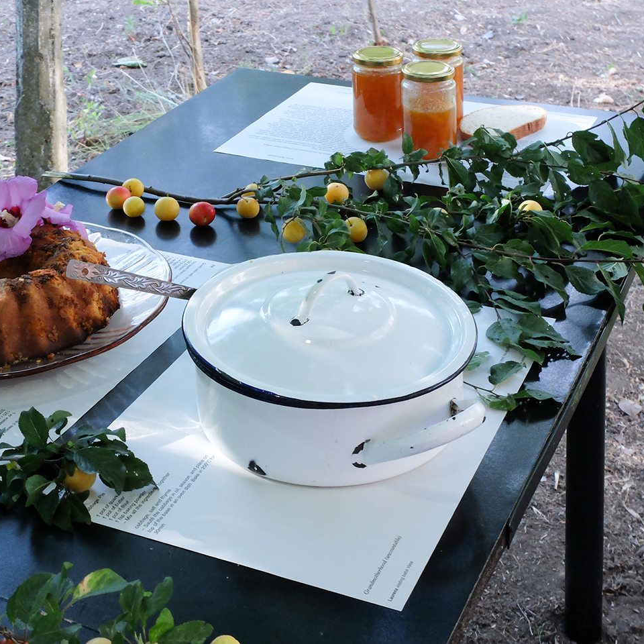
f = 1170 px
Estimate how far the glass jam jar at <430, 106> lies from the white paper with recipe at <284, 512> in the physical scene. Answer in millimeters. No need to be exact. 723
Is the white enamel pot at <330, 365>'s width under 400mm? (Y/N) Y
Does the glass jam jar at <430, 106> measure less than 30mm from side to side? (Y/N) N
